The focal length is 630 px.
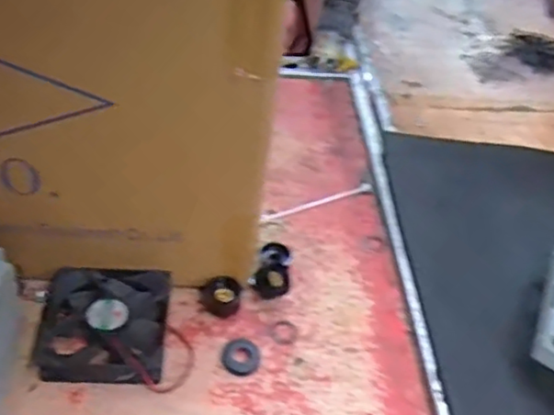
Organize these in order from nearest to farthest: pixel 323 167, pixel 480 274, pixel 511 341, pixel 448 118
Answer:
pixel 511 341 → pixel 480 274 → pixel 323 167 → pixel 448 118

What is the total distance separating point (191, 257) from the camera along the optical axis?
523 mm

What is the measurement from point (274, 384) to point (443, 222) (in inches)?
9.70

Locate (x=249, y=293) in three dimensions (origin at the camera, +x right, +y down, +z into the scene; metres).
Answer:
(-0.024, 0.074, 0.544)

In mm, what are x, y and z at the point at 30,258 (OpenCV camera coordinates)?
(-205, 42, 520)

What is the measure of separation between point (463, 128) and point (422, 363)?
0.351 meters

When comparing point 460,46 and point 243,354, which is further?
point 460,46

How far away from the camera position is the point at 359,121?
2.434 ft

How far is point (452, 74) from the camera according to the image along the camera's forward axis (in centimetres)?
84.6

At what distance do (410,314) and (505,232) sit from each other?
15.8cm

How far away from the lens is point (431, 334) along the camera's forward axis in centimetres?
52.8

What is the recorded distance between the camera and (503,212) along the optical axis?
2.165 ft

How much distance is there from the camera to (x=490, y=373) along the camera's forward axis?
19.86 inches

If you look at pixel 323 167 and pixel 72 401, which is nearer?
pixel 72 401

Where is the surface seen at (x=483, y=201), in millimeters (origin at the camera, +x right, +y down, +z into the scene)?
(214, -6, 667)

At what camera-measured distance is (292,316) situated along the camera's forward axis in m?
0.541

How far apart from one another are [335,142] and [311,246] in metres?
0.163

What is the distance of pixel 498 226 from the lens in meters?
0.643

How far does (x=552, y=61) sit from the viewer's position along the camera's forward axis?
35.64 inches

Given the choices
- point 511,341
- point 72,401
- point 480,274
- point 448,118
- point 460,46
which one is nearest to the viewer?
point 72,401

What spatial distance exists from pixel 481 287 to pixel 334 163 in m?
0.204

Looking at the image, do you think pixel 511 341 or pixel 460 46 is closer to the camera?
pixel 511 341

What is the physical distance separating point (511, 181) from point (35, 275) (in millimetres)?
496
